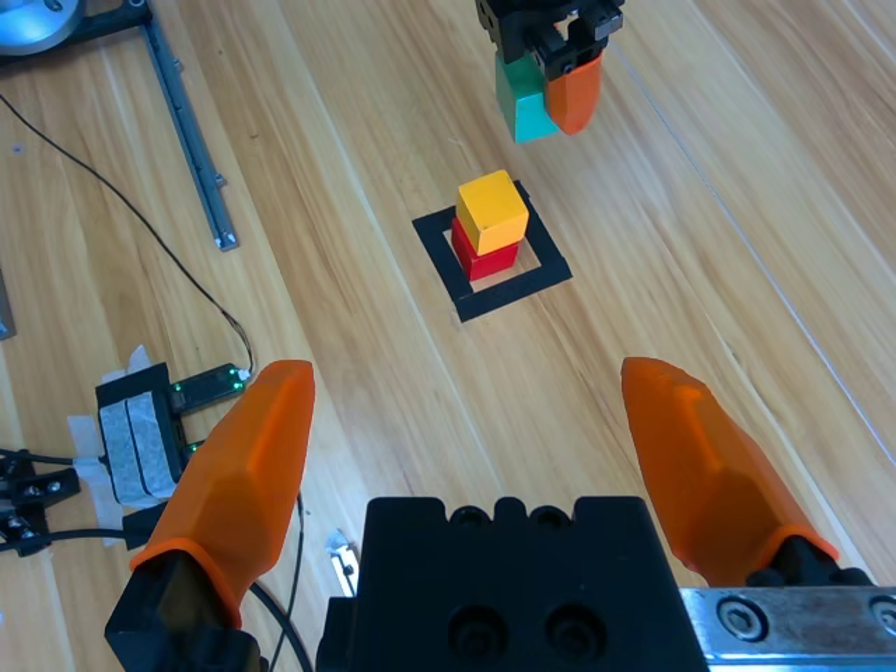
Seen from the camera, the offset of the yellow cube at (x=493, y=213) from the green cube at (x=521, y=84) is 9mm left, 53mm down and 81mm forward.
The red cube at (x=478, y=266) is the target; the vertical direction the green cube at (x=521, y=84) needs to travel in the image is down.
